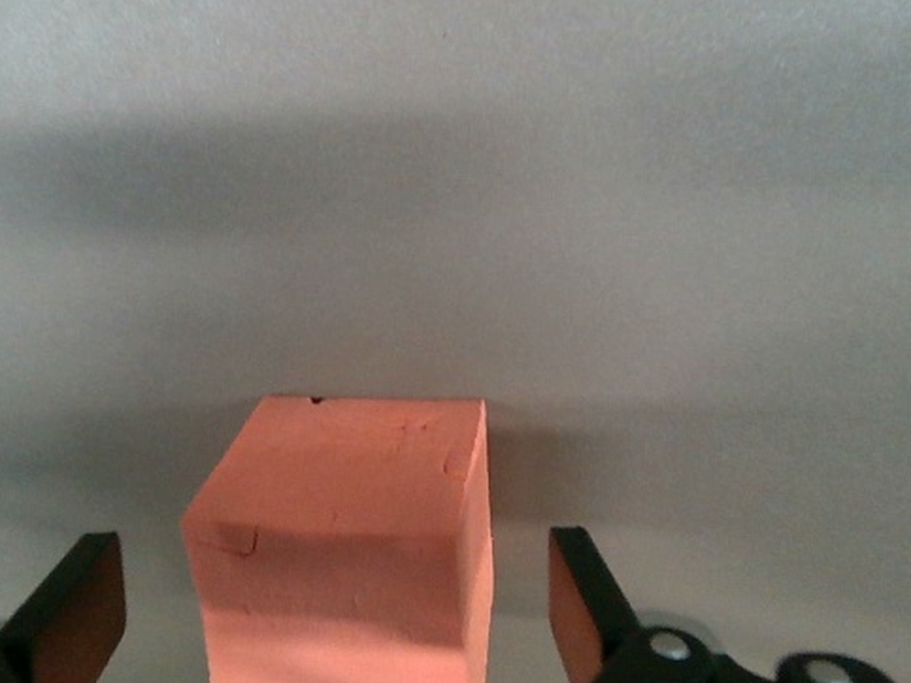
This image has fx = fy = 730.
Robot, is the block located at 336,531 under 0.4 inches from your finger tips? no
